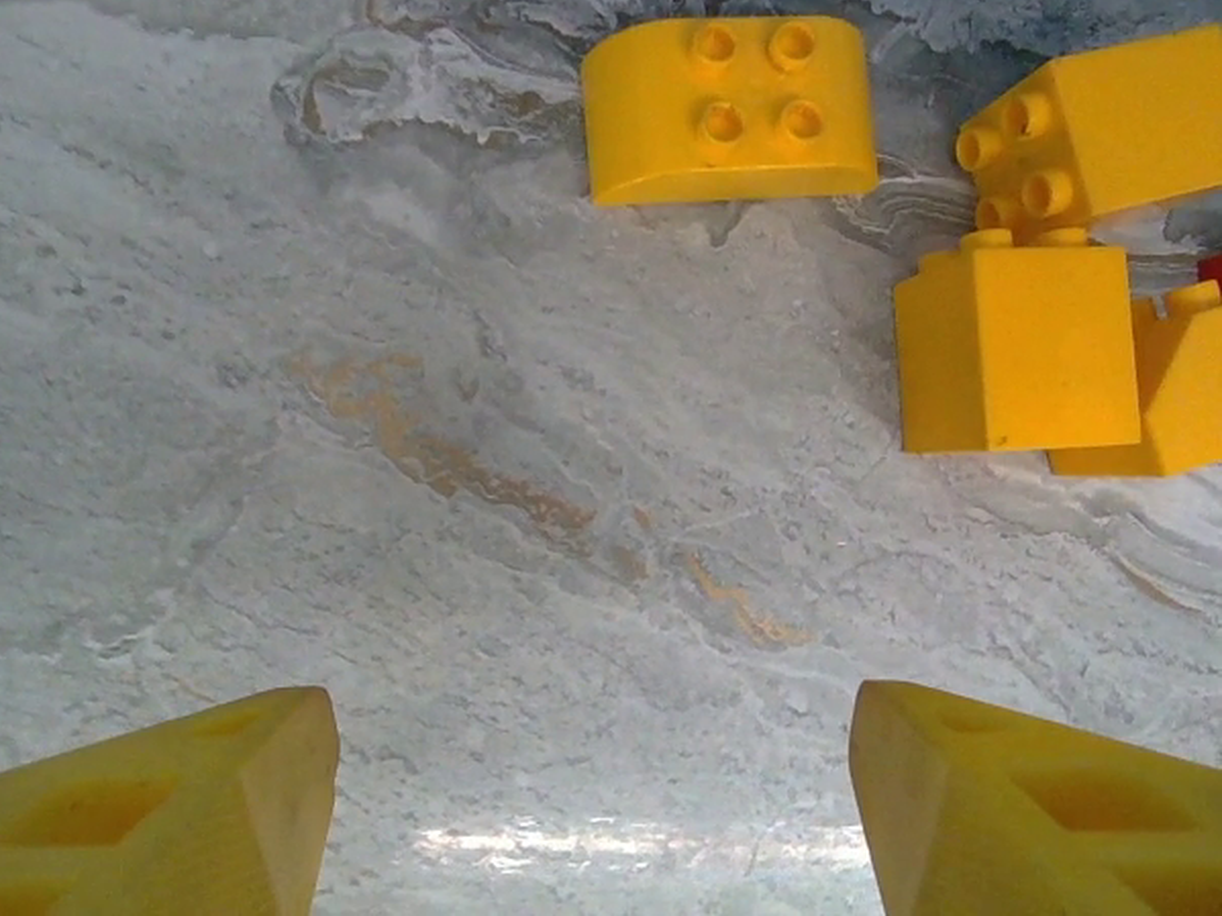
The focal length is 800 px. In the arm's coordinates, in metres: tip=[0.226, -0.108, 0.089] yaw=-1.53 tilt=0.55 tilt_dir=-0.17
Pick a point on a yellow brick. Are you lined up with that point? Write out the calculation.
Yellow brick: at (1010, 333)
Going straight down, the gripper lands at: (544, 627)
Gap right in the image ≈ 0.085 m
Gap up in the image ≈ 0.058 m
Image right, in the arm's axes = (cos(yaw), sin(yaw)) = (cos(-1.53), sin(-1.53)) = (0.041, -0.999)
Image up, in the arm's axes = (-sin(yaw), cos(yaw)) = (0.999, 0.041)
Move = gap right · image right + gap up · image up = 0.085 · (0.041, -0.999) + 0.058 · (0.999, 0.041) = (0.061, -0.083) m
New position = tip + move = (0.226, -0.108) + (0.061, -0.083) = (0.287, -0.191) m
Distance to move = √(0.061² + (-0.083)²) = 0.103 m
Lined up (within 0.02 m)? 0.103 ≥ 0.02, so no
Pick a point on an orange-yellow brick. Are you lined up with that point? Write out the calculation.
Orange-yellow brick: at (1178, 345)
Going straight down, the gripper lands at: (544, 627)
Gap right in the image ≈ 0.120 m
Gap up in the image ≈ 0.056 m
Image right, in the arm's axes = (cos(yaw), sin(yaw)) = (cos(-1.53), sin(-1.53)) = (0.041, -0.999)
Image up, in the arm's axes = (-sin(yaw), cos(yaw)) = (0.999, 0.041)
Move = gap right · image right + gap up · image up = 0.120 · (0.041, -0.999) + 0.056 · (0.999, 0.041) = (0.061, -0.118) m
New position = tip + move = (0.226, -0.108) + (0.061, -0.118) = (0.287, -0.226) m
Distance to move = √(0.061² + (-0.118)²) = 0.133 m
Lined up (within 0.02 m)? 0.133 ≥ 0.02, so no
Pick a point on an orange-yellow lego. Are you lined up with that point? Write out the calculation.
Orange-yellow lego: at (702, 109)
Going straight down, the gripper lands at: (544, 627)
Gap right in the image ≈ 0.029 m
Gap up in the image ≈ 0.104 m
Image right, in the arm's axes = (cos(yaw), sin(yaw)) = (cos(-1.53), sin(-1.53)) = (0.041, -0.999)
Image up, in the arm's axes = (-sin(yaw), cos(yaw)) = (0.999, 0.041)
Move = gap right · image right + gap up · image up = 0.029 · (0.041, -0.999) + 0.104 · (0.999, 0.041) = (0.105, -0.025) m
New position = tip + move = (0.226, -0.108) + (0.105, -0.025) = (0.331, -0.133) m
Distance to move = √(0.105² + (-0.025)²) = 0.108 m
Lined up (within 0.02 m)? 0.108 ≥ 0.02, so no
